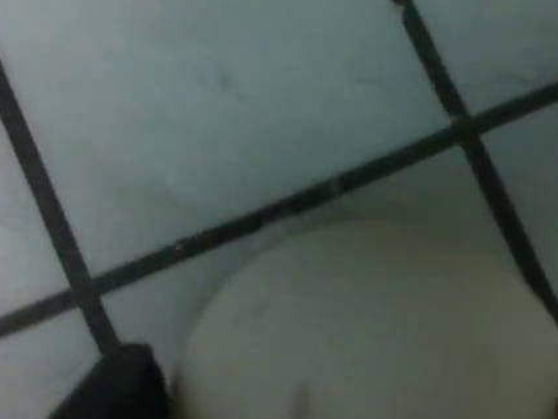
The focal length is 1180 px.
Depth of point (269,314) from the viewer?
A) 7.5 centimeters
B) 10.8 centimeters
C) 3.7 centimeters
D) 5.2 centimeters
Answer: B
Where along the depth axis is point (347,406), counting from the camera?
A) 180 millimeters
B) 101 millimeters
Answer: B
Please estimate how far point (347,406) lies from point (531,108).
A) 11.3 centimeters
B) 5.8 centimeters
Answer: B
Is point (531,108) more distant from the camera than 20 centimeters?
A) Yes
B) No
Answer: B
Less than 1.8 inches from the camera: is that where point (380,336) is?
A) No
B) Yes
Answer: A
